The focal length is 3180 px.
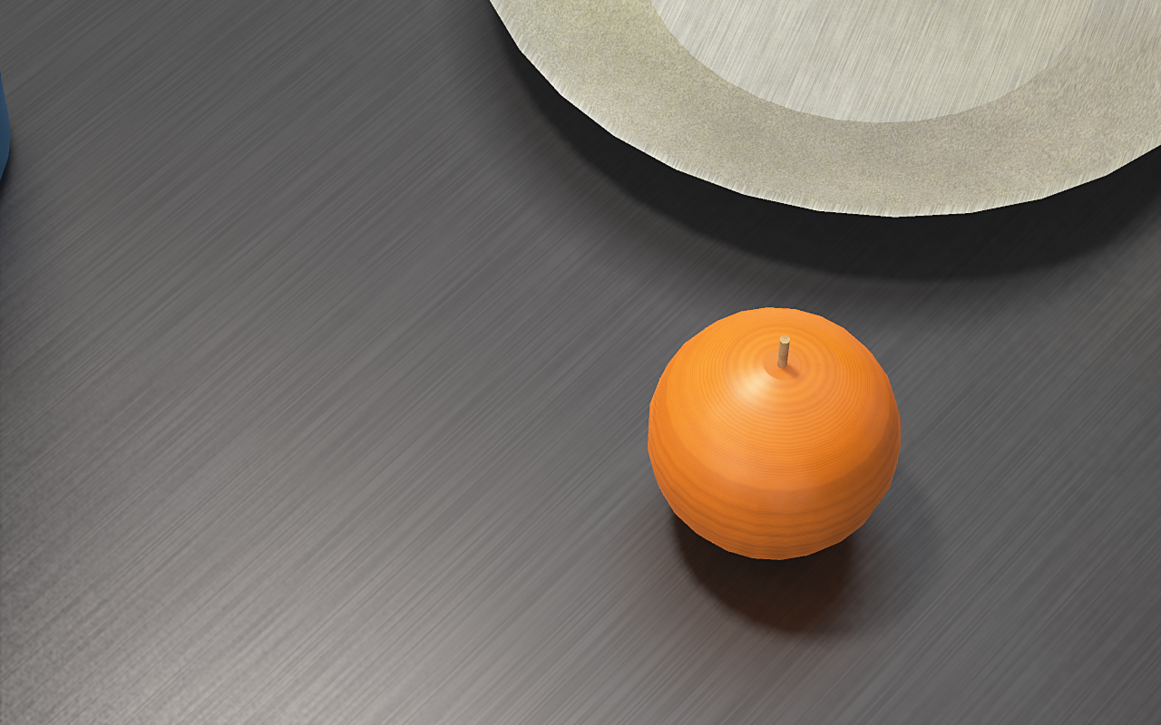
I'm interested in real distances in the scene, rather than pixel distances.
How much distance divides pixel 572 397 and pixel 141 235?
131 millimetres

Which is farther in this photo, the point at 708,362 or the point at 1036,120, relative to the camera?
the point at 1036,120

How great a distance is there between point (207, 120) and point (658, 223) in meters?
0.13

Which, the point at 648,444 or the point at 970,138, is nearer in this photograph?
the point at 648,444

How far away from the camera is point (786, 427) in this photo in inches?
30.51

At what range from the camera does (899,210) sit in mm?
858

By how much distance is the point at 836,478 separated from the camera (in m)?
0.78

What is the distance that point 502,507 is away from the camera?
2.711 ft

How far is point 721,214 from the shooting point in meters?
0.89

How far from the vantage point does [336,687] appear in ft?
2.60

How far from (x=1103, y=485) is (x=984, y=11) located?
0.17 m

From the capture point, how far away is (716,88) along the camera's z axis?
2.973 feet

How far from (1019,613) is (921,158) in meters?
0.14

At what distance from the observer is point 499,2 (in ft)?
2.96

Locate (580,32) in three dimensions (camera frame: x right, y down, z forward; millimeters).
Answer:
(0, -94, 906)

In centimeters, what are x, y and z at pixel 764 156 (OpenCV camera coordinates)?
(5.1, -5.7, 88.0)

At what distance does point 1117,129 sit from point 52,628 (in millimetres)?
323

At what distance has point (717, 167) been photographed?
869 mm

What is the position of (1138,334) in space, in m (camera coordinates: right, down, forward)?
(0.152, -0.008, 0.864)

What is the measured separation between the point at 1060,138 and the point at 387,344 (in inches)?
7.75
